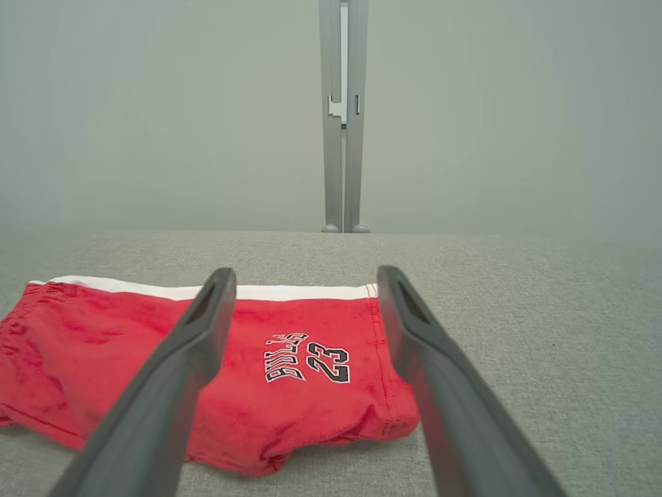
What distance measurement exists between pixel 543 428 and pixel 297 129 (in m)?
0.618

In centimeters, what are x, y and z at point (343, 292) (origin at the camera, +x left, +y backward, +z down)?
(-1.1, -32.6, 4.0)

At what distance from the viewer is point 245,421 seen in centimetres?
19.1

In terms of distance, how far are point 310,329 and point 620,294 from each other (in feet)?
0.985

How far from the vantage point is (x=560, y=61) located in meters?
0.621

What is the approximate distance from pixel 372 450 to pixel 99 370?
0.582ft

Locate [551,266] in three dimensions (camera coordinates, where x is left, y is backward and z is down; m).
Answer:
(-0.235, -0.403, 0.020)

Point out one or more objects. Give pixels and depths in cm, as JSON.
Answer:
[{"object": "shorts", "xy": [111, 352], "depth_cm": 23.1}]

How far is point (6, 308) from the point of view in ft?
1.066

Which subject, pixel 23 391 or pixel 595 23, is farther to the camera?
pixel 595 23

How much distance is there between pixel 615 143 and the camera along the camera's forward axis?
67.3cm

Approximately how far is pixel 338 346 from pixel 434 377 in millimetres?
207

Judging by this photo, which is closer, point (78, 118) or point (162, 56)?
point (162, 56)

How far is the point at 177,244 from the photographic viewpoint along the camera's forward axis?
17.82 inches

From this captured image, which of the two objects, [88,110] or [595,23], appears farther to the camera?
[88,110]

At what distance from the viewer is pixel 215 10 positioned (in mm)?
612

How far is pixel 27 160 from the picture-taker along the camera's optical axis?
0.764 meters

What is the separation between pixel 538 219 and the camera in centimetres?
75.3
